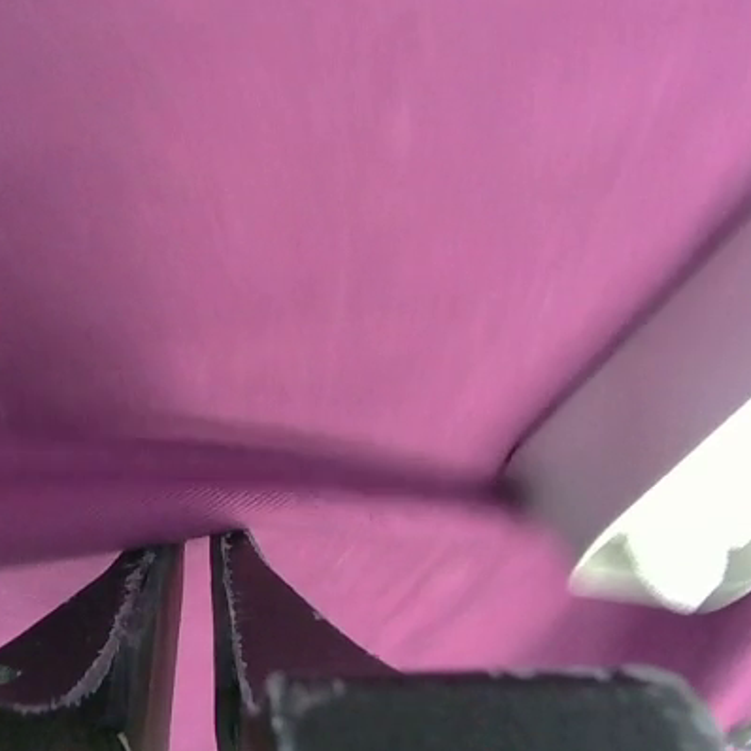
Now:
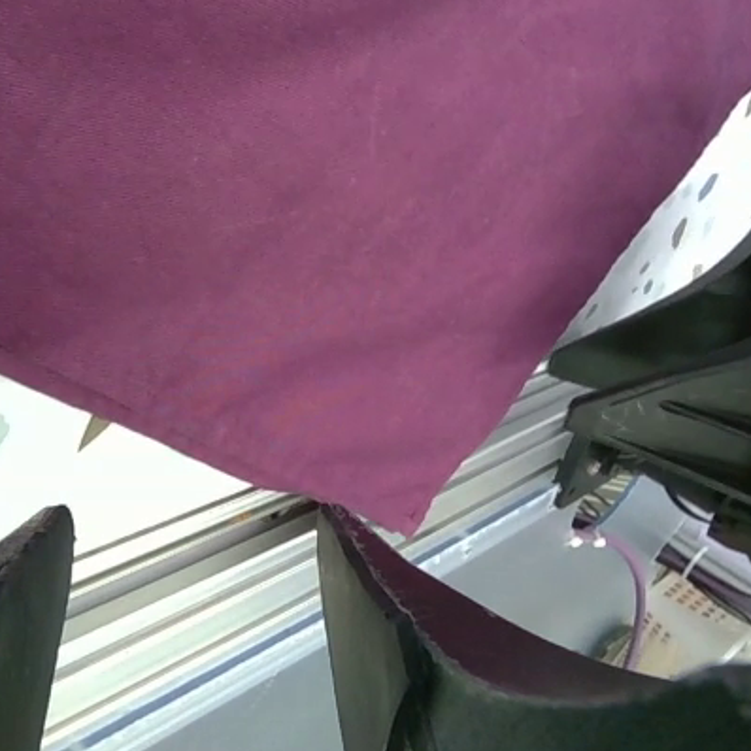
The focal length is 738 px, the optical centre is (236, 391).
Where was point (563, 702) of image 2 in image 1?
on the gripper
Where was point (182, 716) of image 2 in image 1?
out of view
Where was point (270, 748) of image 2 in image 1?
out of view
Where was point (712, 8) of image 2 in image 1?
out of view
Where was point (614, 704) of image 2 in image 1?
on the gripper
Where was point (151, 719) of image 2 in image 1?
out of view
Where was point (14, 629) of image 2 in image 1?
on the gripper
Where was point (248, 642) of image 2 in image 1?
out of view
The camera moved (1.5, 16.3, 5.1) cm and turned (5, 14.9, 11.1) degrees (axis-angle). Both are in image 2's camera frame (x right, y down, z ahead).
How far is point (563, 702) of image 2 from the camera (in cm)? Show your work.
Match in image 1: it moves with the camera, so can't triangulate
Depth ≈ 4.2 cm
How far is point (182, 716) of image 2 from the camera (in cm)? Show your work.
Match in image 1: out of view, so can't triangulate
Depth ≈ 31.8 cm
